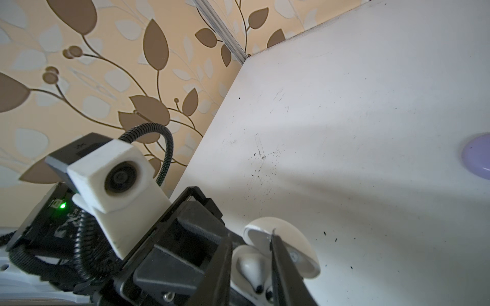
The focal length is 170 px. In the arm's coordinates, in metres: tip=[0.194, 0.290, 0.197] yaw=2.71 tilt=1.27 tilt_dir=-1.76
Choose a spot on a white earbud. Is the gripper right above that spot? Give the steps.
White earbud: pixel (251, 265)
Spot straight below the gripper: (261, 250)
Error right in the picture: about -0.006 m
Error up in the picture: about -0.007 m
Picture right, in the arm's axes = (cos(yaw), sin(yaw)) = (cos(2.71), sin(2.71)) = (-0.908, 0.418)
Picture up, in the arm's axes = (-sin(yaw), cos(yaw)) = (-0.418, -0.908)
Move = error right * picture right + error up * picture up = -0.006 * (-0.908, 0.418) + (-0.007) * (-0.418, -0.908) = (0.008, 0.004) m
New position = tip + move = (0.194, 0.290) + (0.008, 0.004) = (0.202, 0.294) m
Length of the move = sqrt(0.008^2 + 0.004^2) = 0.009 m
Lined up (within 0.02 m)? 0.009 < 0.02, so yes
